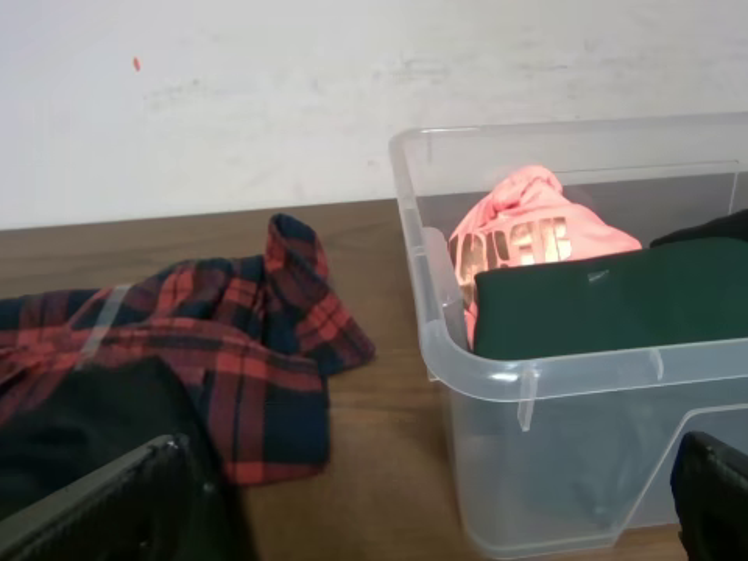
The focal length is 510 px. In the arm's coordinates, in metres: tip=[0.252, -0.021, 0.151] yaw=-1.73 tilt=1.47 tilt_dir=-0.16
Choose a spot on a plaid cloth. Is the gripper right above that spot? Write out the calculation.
Plaid cloth: at (242, 320)
Going straight down, the gripper lands: below the picture
Offset right in the picture ≈ -0.120 m
Offset up in the picture ≈ 0.210 m
Picture right, in the arm's axes = (cos(yaw), sin(yaw)) = (cos(-1.73), sin(-1.73)) = (-0.159, -0.987)
Picture up, in the arm's axes = (-sin(yaw), cos(yaw)) = (0.987, -0.159)
Move = offset right × picture right + offset up × picture up = -0.120 × (-0.159, -0.987) + 0.210 × (0.987, -0.159) = (0.226, 0.085) m
Goal = tip + move = (0.252, -0.021) + (0.226, 0.085) = (0.478, 0.064) m
Distance to move = √(0.226² + 0.085²) = 0.241 m
Lined up (within 0.02 m)? 0.241 ≥ 0.02, so no
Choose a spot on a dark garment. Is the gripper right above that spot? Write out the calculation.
Dark garment: at (678, 293)
Going straight down, the gripper lands: below the picture
Offset right in the picture ≈ 0.141 m
Offset up in the picture ≈ 0.168 m
Picture right, in the arm's axes = (cos(yaw), sin(yaw)) = (cos(-1.73), sin(-1.73)) = (-0.159, -0.987)
Picture up, in the arm's axes = (-sin(yaw), cos(yaw)) = (0.987, -0.159)
Move = offset right × picture right + offset up × picture up = 0.141 × (-0.159, -0.987) + 0.168 × (0.987, -0.159) = (0.143, -0.166) m
Goal = tip + move = (0.252, -0.021) + (0.143, -0.166) = (0.395, -0.187) m
Distance to move = √(0.143² + (-0.166)²) = 0.219 m
Lined up (within 0.02 m)? 0.219 ≥ 0.02, so no
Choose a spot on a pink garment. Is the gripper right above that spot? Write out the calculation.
Pink garment: at (522, 228)
Going straight down, the gripper lands: below the picture
Offset right in the picture ≈ 0.073 m
Offset up in the picture ≈ 0.270 m
Picture right, in the arm's axes = (cos(yaw), sin(yaw)) = (cos(-1.73), sin(-1.73)) = (-0.159, -0.987)
Picture up, in the arm's axes = (-sin(yaw), cos(yaw)) = (0.987, -0.159)
Move = offset right × picture right + offset up × picture up = 0.073 × (-0.159, -0.987) + 0.270 × (0.987, -0.159) = (0.255, -0.115) m
Goal = tip + move = (0.252, -0.021) + (0.255, -0.115) = (0.507, -0.136) m
Distance to move = √(0.255² + (-0.115)²) = 0.280 m
Lined up (within 0.02 m)? 0.280 ≥ 0.02, so no
